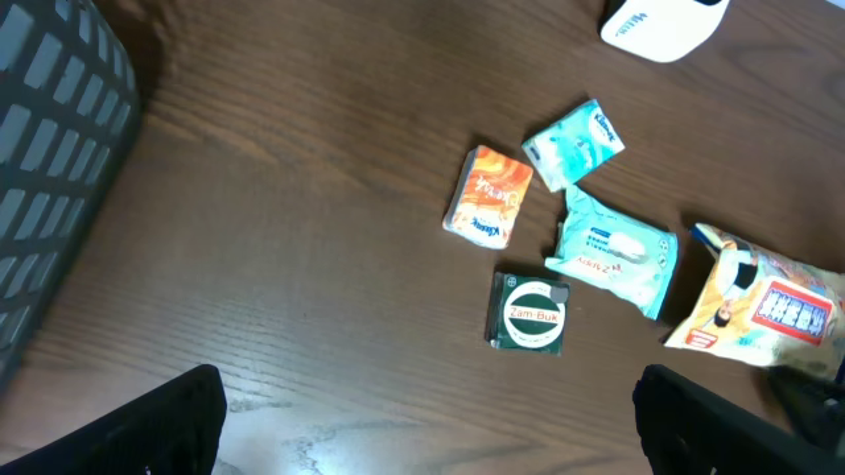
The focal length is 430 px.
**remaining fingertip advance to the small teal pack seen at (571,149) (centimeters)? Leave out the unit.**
29.3

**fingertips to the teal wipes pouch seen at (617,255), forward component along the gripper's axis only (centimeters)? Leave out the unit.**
25.6

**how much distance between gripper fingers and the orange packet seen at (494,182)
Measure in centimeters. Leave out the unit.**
27.4

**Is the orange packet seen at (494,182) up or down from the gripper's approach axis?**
down

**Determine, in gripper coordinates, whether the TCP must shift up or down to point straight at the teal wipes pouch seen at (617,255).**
down

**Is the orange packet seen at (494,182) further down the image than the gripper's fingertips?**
no

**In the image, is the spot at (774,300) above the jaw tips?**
yes

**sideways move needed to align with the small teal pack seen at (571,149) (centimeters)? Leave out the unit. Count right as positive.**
12.4

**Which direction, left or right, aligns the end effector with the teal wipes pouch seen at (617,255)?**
right

